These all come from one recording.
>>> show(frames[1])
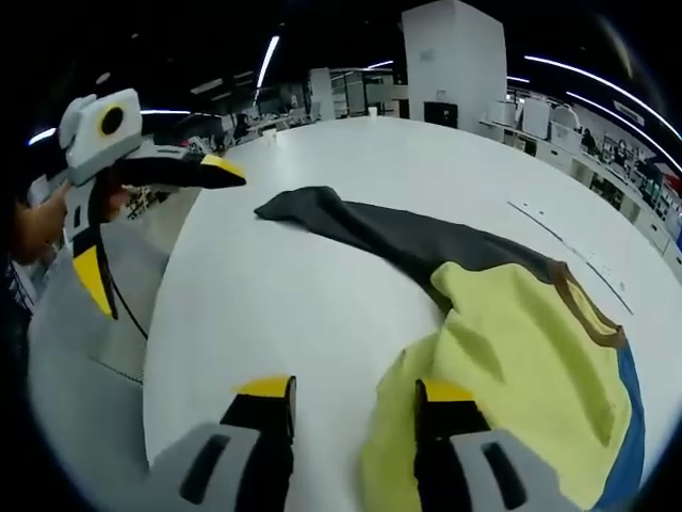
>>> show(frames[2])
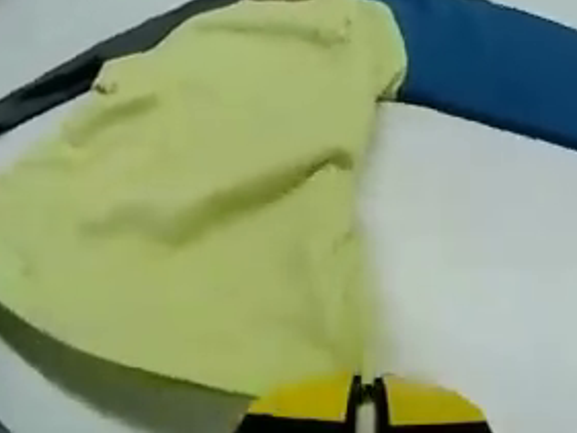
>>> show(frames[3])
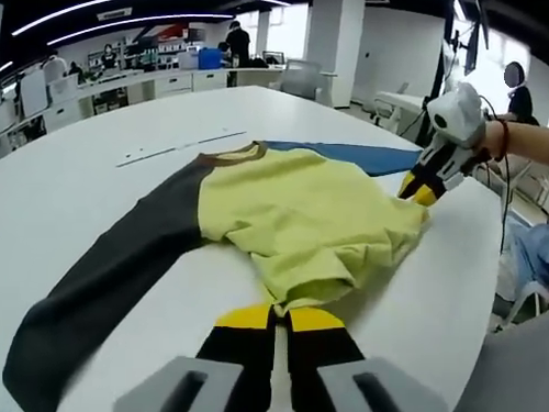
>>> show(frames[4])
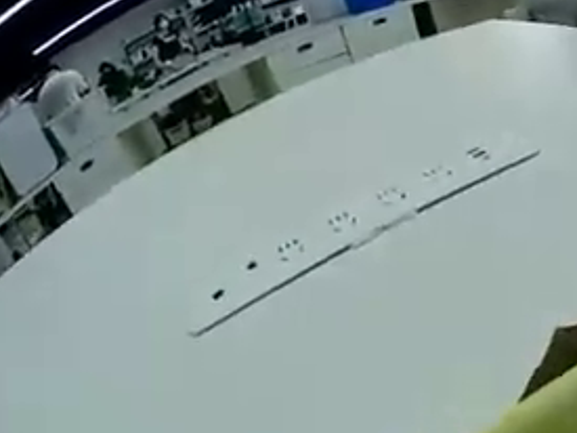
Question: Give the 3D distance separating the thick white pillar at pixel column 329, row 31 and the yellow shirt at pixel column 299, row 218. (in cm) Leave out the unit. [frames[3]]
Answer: 453.3

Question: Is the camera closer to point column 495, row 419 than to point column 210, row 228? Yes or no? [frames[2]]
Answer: yes

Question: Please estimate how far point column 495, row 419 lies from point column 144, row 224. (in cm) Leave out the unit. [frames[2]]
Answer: 19.8

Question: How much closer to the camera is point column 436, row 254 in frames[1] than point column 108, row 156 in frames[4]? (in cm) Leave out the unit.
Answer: 177.3

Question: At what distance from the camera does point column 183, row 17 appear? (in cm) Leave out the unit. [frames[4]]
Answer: 559.9

